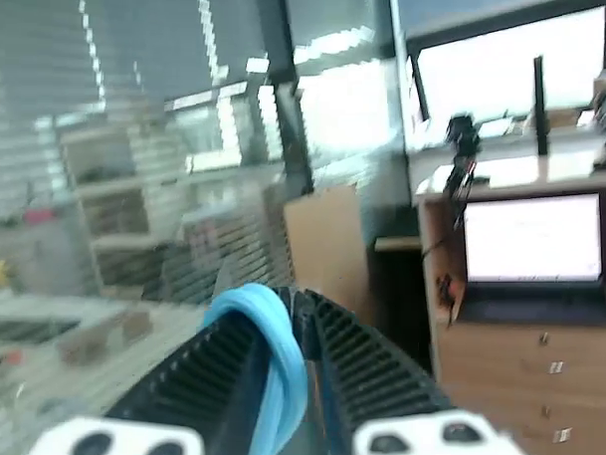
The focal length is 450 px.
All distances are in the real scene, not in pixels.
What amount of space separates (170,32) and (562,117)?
1989 mm

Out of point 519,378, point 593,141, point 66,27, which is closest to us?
point 66,27

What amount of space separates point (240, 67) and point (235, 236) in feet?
1.510

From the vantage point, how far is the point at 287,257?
1.337 meters

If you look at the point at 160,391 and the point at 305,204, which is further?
the point at 305,204

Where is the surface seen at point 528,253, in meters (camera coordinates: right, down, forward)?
(0.737, 0.084, 1.446)

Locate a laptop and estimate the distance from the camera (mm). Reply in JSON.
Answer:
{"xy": [530, 241], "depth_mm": 1436}

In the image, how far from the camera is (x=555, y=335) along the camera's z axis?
1.240 m

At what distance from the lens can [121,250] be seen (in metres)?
0.881

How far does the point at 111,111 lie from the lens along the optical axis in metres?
0.882

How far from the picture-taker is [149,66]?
3.169ft

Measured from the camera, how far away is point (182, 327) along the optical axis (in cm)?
99.4

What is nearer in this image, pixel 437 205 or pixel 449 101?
pixel 437 205

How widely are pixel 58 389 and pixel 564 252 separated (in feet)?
4.631

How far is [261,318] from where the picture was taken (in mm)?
115

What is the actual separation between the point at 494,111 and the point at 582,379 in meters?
1.536

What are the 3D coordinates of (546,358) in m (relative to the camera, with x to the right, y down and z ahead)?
(0.696, 0.375, 1.262)

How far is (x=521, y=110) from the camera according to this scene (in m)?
2.292
